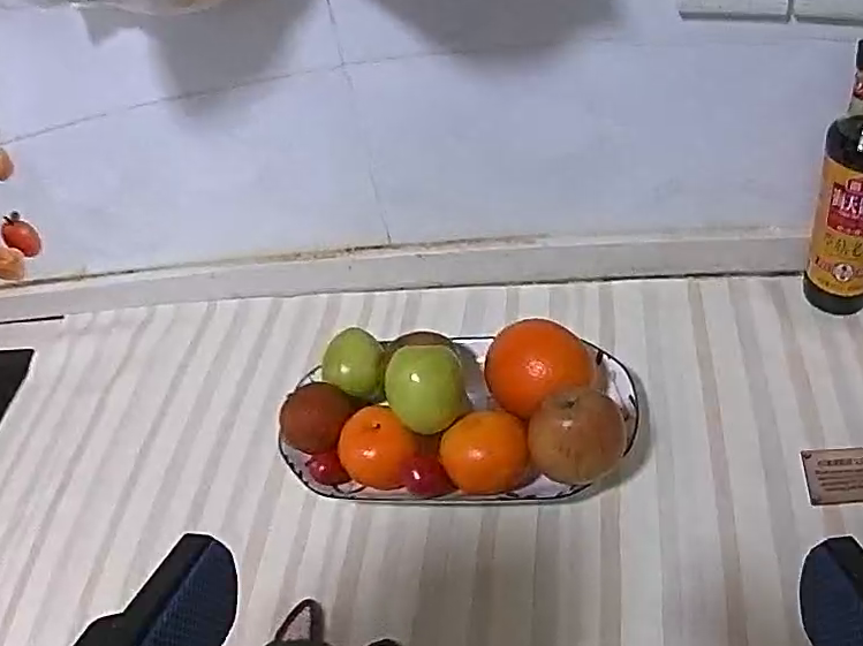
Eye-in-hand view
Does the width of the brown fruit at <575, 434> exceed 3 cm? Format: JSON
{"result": true}
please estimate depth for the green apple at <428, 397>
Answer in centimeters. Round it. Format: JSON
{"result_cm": 47}
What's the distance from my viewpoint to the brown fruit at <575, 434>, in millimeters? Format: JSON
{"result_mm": 436}
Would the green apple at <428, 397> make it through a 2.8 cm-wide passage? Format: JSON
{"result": false}
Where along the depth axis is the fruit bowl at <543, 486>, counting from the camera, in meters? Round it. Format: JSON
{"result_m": 0.49}
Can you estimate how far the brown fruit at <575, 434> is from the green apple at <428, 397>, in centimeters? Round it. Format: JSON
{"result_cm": 10}
